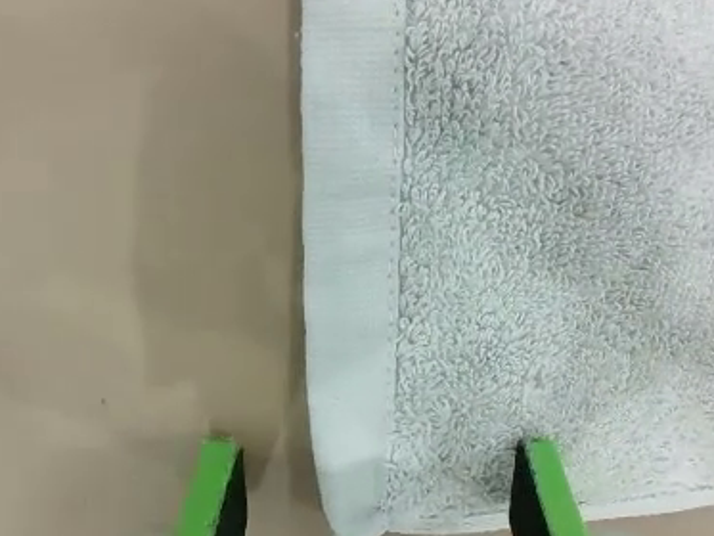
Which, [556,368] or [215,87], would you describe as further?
[556,368]

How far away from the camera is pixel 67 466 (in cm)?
14.8

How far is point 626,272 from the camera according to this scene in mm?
137

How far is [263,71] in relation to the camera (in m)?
0.118

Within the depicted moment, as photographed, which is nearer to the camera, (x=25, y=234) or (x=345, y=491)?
(x=25, y=234)

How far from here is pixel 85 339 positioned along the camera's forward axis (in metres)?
0.136

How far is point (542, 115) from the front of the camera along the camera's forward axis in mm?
123

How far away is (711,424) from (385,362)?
0.085 m

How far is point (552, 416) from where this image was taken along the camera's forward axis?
0.149 m

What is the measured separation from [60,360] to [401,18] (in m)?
0.097

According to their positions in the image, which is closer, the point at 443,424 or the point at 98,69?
the point at 98,69

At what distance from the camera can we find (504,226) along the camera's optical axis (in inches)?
5.18

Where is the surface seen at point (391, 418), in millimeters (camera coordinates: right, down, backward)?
(7, 32, -146)

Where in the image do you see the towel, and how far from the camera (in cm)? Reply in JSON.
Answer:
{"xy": [644, 131], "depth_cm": 12.5}

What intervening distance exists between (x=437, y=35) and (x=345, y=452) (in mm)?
89

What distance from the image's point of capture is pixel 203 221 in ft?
0.419

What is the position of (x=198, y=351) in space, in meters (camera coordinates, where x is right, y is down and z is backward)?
(-0.032, 0.017, -0.138)

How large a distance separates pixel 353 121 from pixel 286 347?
47 millimetres
